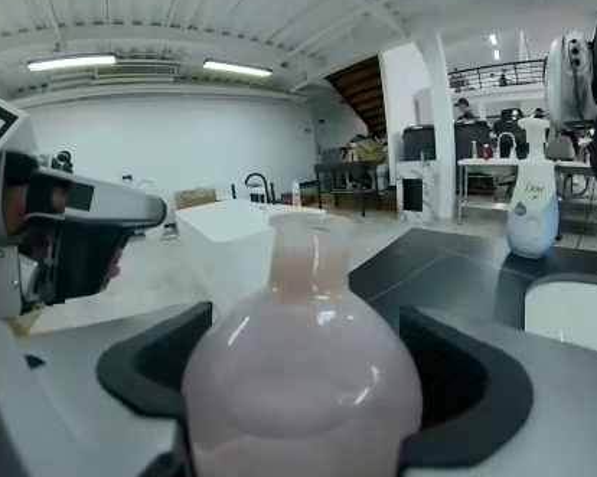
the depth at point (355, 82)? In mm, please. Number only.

3418

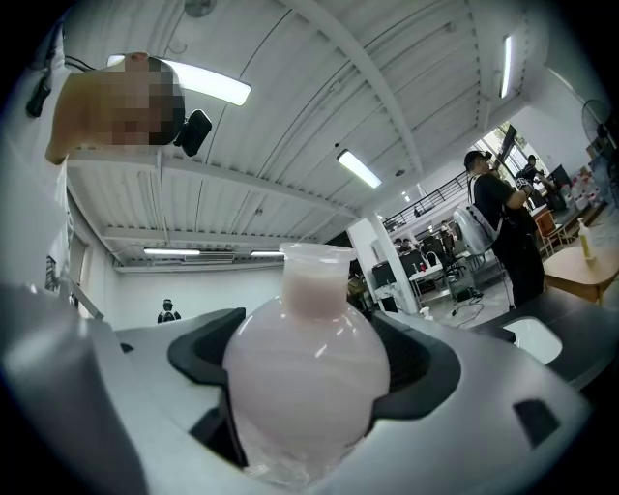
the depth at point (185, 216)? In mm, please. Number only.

1994

